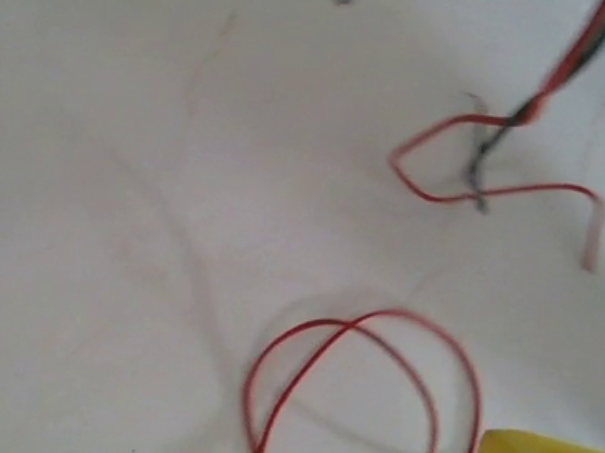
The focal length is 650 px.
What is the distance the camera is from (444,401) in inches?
13.90

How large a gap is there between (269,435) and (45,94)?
19.2cm

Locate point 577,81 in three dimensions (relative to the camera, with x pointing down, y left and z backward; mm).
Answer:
(-99, -186, -465)

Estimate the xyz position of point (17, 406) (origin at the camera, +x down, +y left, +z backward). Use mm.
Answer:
(75, 118, -256)

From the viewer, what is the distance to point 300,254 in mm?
335

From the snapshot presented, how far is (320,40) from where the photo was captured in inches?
14.71

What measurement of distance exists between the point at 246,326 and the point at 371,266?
0.080 metres

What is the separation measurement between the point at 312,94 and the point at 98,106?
12.0 cm

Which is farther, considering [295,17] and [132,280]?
[295,17]

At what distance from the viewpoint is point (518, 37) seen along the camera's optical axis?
1.475 ft

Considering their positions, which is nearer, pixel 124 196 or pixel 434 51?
pixel 124 196

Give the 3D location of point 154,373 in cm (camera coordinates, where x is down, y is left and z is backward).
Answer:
(6.6, 6.7, -28.6)

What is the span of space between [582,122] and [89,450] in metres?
0.373

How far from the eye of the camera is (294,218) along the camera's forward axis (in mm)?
338

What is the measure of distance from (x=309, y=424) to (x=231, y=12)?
21.9 cm

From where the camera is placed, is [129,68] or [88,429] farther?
[129,68]

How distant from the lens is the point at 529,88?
17.40 inches

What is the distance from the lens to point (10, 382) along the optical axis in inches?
10.11

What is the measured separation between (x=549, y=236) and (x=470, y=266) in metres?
0.067

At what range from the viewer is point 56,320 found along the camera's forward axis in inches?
10.68

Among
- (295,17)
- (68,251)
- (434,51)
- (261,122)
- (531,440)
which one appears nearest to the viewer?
(531,440)

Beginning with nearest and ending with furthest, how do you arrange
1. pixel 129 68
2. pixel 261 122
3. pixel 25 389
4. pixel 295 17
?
pixel 25 389
pixel 129 68
pixel 261 122
pixel 295 17

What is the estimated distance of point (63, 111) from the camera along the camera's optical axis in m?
0.295
